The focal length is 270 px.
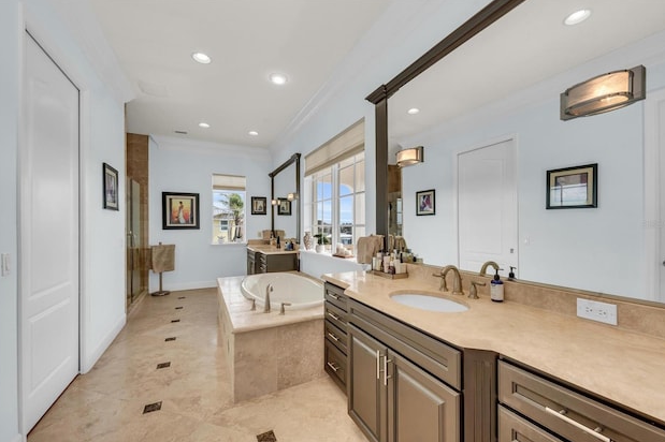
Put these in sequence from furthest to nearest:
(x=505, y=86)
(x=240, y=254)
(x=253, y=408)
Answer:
(x=240, y=254) → (x=253, y=408) → (x=505, y=86)

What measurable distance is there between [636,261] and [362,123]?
7.18ft

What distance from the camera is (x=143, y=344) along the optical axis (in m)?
2.89

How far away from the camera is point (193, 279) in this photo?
5405 millimetres

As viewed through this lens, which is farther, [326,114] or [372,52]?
[326,114]

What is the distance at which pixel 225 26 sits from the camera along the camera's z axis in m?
2.22

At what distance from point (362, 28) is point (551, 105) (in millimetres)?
1667

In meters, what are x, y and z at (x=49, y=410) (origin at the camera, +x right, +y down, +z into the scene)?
(-1.97, 1.33, 1.88)

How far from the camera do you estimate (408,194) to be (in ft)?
6.47

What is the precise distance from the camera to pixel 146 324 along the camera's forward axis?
11.4 feet

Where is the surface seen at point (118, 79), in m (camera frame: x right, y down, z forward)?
(-2.31, -1.53, 2.95)

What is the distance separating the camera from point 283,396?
2021 millimetres

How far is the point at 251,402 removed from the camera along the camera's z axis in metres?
1.95

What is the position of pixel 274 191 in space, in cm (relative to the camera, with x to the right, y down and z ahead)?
(-124, -63, 577)

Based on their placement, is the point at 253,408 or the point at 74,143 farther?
the point at 74,143

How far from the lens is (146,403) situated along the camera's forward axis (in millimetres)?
1950

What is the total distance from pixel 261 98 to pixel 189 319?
3.13 meters

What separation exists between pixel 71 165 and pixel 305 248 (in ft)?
9.05

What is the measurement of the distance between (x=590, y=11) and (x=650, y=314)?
1153 mm

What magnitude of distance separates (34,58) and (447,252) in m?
2.98

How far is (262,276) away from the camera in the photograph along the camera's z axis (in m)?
3.83

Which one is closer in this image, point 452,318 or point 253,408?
point 452,318

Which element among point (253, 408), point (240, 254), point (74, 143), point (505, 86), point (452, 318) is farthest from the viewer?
point (240, 254)
